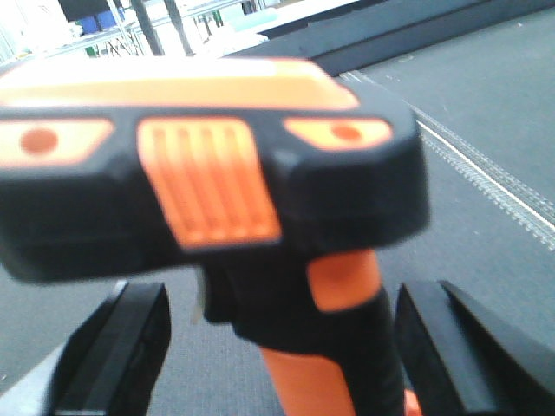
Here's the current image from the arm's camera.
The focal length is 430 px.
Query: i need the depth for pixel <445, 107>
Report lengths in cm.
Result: About 47.3 centimeters
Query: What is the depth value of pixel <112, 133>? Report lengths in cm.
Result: About 7.9 centimeters
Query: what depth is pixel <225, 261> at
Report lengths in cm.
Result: About 8.9 centimeters
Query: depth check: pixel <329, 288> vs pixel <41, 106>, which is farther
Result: Pixel <329, 288>
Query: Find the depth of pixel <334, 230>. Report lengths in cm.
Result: About 8.5 centimeters
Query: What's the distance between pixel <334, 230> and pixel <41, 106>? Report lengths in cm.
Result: About 6.0 centimeters
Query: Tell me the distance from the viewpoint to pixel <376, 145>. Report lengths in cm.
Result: About 8.3 centimeters
